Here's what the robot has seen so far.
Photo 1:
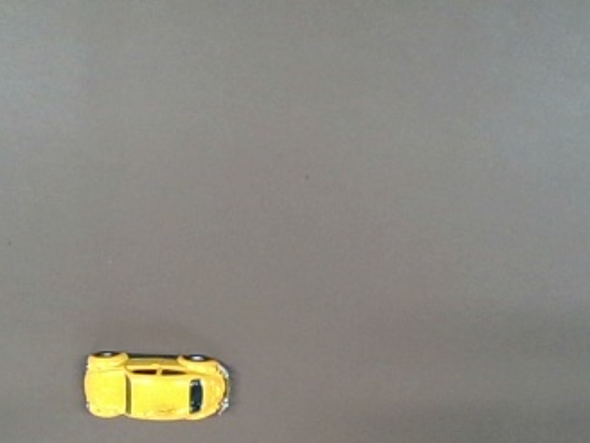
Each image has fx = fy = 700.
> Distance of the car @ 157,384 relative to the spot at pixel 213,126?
approx. 0.190 metres
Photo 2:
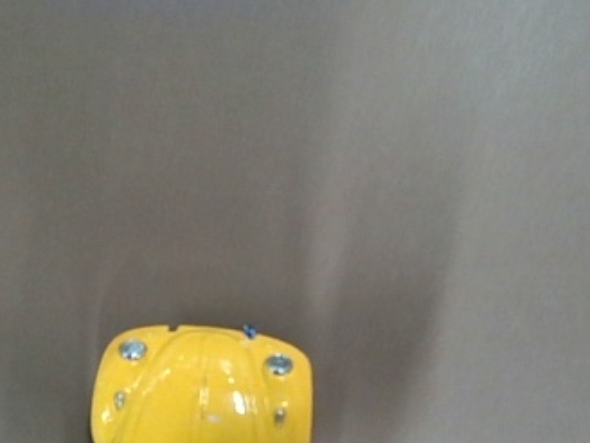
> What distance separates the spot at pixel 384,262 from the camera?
approx. 0.162 metres
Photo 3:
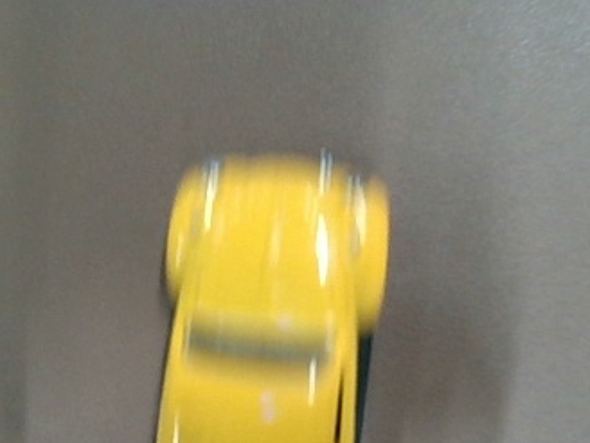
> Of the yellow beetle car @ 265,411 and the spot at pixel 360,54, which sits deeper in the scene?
the spot at pixel 360,54
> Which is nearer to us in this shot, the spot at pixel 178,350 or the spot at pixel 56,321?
the spot at pixel 178,350
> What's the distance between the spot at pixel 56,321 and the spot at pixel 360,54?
approx. 0.098 metres
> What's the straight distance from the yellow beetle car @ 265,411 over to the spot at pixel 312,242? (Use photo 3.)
approx. 0.033 metres
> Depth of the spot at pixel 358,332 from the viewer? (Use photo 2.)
approx. 0.162 metres
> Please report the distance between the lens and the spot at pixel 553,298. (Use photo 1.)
approx. 0.534 metres
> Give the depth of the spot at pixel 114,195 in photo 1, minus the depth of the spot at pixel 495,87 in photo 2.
0.348 metres
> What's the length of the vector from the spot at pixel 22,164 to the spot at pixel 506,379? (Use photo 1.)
approx. 0.398 metres
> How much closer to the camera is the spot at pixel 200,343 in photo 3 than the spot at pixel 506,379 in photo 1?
0.407 metres
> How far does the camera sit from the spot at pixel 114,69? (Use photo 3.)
approx. 0.172 metres
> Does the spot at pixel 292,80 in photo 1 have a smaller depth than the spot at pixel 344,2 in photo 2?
no
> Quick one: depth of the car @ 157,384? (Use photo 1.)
approx. 0.489 metres
